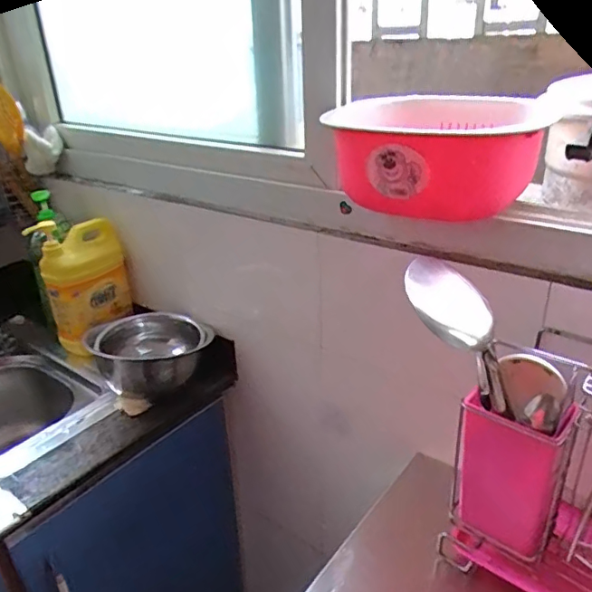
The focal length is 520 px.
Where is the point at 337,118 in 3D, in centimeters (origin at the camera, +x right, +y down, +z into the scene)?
(4.9, -21.0, 61.8)

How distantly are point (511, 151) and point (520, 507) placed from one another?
0.348 metres

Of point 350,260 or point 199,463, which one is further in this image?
point 199,463

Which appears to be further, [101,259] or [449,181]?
[101,259]

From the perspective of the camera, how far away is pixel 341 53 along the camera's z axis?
644 mm

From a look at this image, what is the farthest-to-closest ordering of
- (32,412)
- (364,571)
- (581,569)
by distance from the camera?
(32,412)
(364,571)
(581,569)

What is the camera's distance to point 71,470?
74.3cm

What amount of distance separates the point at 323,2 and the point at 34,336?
0.821m

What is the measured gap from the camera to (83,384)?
93.4 centimetres

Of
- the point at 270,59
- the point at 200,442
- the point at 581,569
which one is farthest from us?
the point at 200,442

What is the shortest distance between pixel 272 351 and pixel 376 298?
0.739 feet

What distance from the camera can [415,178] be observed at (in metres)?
0.541

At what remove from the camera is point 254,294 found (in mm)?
983

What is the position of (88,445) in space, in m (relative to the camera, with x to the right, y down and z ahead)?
(-0.309, 0.223, 0.779)

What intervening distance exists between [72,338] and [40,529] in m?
0.374

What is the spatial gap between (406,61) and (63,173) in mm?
776

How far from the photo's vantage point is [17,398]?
1.029 metres

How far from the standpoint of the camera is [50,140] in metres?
1.052

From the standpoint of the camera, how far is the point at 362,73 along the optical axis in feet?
4.161

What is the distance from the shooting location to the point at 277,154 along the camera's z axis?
0.726 meters

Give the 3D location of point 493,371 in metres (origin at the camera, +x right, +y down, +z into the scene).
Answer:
(0.174, 0.066, 0.458)

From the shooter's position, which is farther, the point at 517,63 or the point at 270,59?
the point at 517,63

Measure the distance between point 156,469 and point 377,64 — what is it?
3.356 ft
